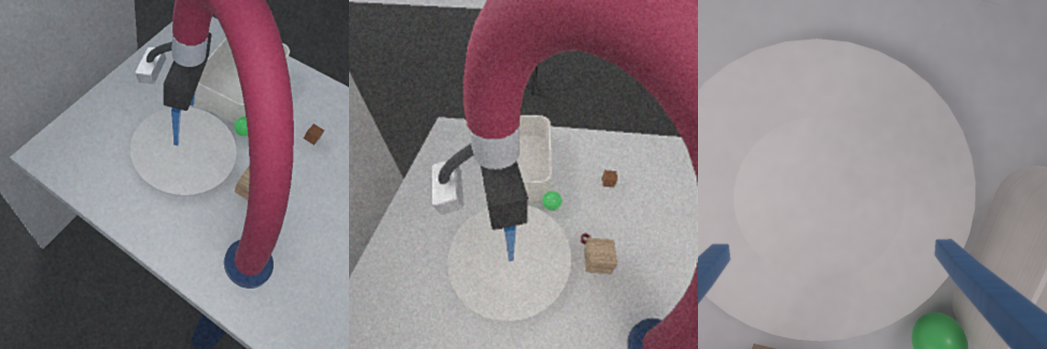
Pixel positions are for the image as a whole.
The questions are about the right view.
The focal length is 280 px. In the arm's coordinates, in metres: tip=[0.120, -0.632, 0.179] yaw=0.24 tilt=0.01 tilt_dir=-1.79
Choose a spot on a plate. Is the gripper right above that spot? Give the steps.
Plate: pixel (818, 187)
Spot straight below the gripper: (832, 198)
Offset right in the picture ≈ -0.010 m
Offset up in the picture ≈ 0.008 m
Picture right, in the arm's axes = (cos(yaw), sin(yaw)) = (cos(0.24), sin(0.24)) = (0.971, 0.238)
Picture up, in the arm's axes = (-sin(yaw), cos(yaw)) = (-0.238, 0.971)
Move = offset right × picture right + offset up × picture up = -0.010 × (0.971, 0.238) + 0.008 × (-0.238, 0.971) = (-0.012, 0.005) m
New position = tip + move = (0.120, -0.632) + (-0.012, 0.005) = (0.108, -0.627) m
Distance to move = √((-0.012)² + 0.005²) = 0.013 m
Lined up (within 0.02 m)? 0.013 < 0.02, so yes
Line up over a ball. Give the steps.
Ball: pixel (938, 334)
Spot straight below the gripper: (832, 198)
Offset right in the picture ≈ 0.078 m
Offset up in the picture ≈ -0.099 m
Picture right, in the arm's axes = (cos(yaw), sin(yaw)) = (cos(0.24), sin(0.24)) = (0.971, 0.238)
Picture up, in the arm's axes = (-sin(yaw), cos(yaw)) = (-0.238, 0.971)
Move = offset right × picture right + offset up × picture up = 0.078 × (0.971, 0.238) + (-0.099) × (-0.238, 0.971) = (0.099, -0.078) m
New position = tip + move = (0.120, -0.632) + (0.099, -0.078) = (0.219, -0.710) m
Distance to move = √(0.099² + (-0.078)²) = 0.126 m
Lined up before the move (within 0.02 m)? 0.126 ≥ 0.02, so no
